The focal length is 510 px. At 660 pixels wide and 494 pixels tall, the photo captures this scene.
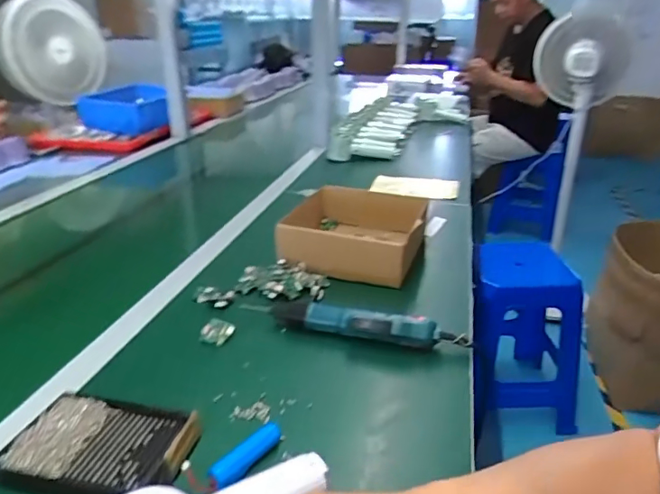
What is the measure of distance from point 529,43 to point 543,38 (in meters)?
0.80

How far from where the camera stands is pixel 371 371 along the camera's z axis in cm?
57.3

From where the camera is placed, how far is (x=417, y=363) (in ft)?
1.89

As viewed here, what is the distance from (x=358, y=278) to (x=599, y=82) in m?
1.46

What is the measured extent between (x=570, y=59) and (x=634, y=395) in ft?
3.64

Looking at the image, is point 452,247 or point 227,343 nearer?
point 227,343

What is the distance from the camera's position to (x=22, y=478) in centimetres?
41.5

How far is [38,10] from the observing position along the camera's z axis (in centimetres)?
159.6

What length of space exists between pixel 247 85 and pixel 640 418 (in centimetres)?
215.4

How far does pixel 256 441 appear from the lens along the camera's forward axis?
1.455 feet

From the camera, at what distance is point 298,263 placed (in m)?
0.74

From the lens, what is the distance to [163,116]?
1603 millimetres

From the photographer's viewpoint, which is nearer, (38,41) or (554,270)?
(554,270)

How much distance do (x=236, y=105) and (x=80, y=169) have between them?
0.88 m

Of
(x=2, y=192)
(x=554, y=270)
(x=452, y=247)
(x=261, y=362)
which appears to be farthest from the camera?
(x=554, y=270)

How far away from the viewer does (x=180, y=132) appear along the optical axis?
5.347ft

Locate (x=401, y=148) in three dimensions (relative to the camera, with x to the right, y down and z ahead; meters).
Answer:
(0.208, -0.288, 1.462)

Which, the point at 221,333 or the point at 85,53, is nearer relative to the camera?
the point at 221,333

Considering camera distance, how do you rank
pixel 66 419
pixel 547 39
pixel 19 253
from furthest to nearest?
pixel 547 39 → pixel 19 253 → pixel 66 419

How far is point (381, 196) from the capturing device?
889mm

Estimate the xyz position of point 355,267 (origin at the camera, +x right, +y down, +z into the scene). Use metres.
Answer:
(0.037, 0.029, 0.720)

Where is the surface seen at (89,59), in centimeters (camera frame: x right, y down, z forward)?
(-86.2, -67.8, 188.6)

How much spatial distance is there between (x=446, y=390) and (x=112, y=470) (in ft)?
1.11
